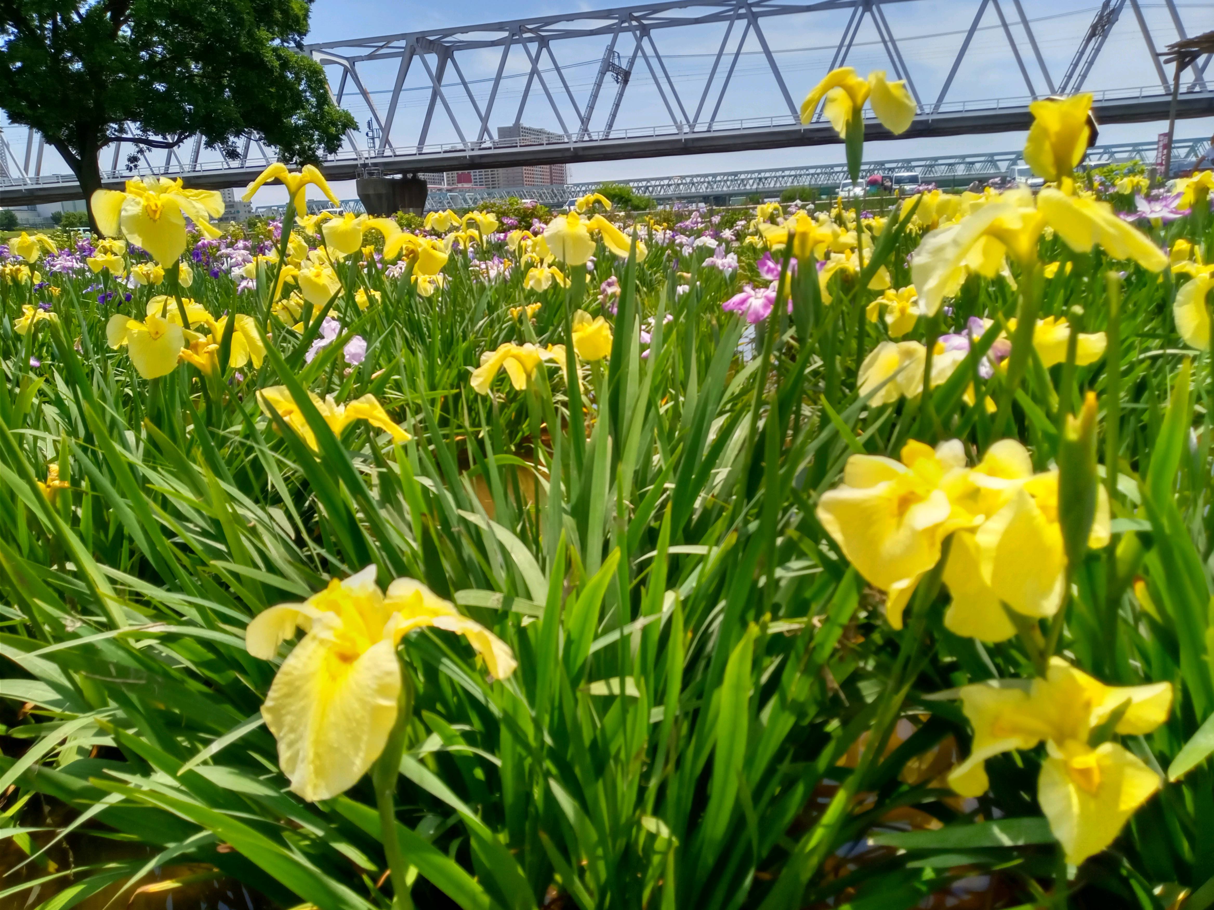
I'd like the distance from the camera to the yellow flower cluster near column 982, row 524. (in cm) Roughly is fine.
About 57 centimetres
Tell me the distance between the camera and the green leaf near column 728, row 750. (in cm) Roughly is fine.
About 79 centimetres
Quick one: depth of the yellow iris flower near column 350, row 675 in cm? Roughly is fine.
About 56 centimetres
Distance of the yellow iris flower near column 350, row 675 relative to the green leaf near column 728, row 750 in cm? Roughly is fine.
About 36 centimetres
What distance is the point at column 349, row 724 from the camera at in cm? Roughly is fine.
About 55 centimetres
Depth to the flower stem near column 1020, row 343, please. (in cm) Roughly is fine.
About 68 centimetres
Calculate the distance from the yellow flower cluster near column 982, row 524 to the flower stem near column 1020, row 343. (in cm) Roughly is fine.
About 18 centimetres
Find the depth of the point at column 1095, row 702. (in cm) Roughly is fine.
About 58 centimetres
